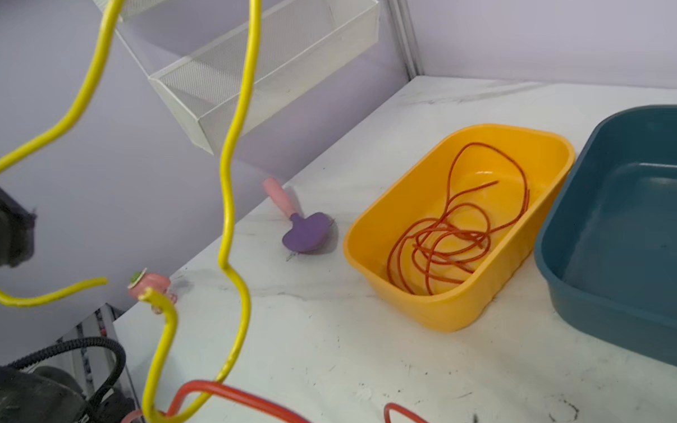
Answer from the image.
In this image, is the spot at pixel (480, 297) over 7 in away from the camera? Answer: yes
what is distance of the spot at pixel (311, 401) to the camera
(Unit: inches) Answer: 14.0 in
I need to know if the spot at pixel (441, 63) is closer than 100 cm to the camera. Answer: yes
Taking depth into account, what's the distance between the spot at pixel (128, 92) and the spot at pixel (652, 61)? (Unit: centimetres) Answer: 73.6 cm
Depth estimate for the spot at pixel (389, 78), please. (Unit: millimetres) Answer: 831 mm
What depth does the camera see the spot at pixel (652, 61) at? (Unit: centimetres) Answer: 48.4 cm
